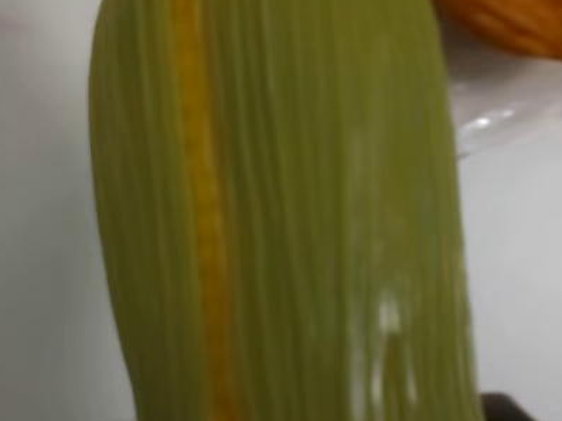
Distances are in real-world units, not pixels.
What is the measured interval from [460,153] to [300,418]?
0.469ft

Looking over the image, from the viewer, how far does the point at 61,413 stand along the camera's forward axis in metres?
0.194

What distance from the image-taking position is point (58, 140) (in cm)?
20.1

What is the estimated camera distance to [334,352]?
0.289ft

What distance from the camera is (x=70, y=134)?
0.201 meters

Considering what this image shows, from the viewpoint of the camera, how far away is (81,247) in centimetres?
19.9

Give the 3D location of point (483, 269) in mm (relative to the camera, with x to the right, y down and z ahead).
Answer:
(52, 15, 219)

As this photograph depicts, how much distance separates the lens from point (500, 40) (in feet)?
0.639

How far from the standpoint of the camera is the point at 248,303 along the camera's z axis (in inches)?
3.55

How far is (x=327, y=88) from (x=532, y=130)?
14.8 cm

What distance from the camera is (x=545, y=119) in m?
0.226

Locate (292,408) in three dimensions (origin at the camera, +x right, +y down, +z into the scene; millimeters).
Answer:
(1, 21, 88)

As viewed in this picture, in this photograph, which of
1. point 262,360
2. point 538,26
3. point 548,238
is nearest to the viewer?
point 262,360

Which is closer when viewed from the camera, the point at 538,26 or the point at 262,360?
the point at 262,360

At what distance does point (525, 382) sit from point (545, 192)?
0.049 m

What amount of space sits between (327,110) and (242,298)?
0.022m

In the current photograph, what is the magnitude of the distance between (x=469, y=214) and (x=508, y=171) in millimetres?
16

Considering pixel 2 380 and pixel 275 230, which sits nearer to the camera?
pixel 275 230

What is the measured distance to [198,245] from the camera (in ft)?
0.303

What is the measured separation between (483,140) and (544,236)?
3.0 centimetres

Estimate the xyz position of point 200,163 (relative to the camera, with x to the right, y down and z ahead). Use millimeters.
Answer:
(-9, -5, 93)

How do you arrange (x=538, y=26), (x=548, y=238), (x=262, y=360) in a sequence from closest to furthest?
1. (x=262, y=360)
2. (x=538, y=26)
3. (x=548, y=238)
